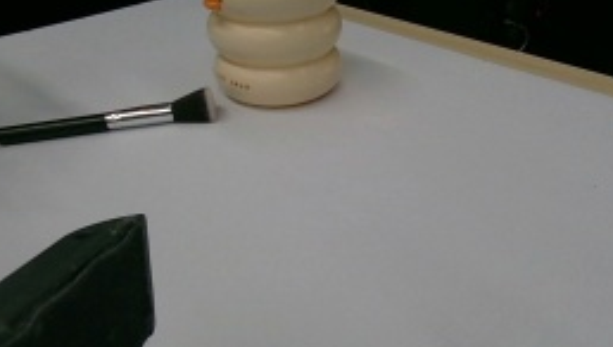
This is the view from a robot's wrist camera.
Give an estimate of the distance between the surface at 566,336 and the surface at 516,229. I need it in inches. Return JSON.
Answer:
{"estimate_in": 2.9}
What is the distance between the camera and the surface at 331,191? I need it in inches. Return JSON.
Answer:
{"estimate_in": 12.5}
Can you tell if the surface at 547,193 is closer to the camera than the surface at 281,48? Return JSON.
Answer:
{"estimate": true}
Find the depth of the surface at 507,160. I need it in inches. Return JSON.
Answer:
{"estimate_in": 13.2}
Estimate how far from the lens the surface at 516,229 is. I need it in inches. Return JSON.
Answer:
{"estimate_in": 11.0}
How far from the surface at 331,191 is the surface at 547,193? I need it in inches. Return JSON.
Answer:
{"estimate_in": 5.2}
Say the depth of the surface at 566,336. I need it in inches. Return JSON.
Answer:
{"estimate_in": 8.6}
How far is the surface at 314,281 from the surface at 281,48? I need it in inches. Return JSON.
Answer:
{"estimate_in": 7.4}
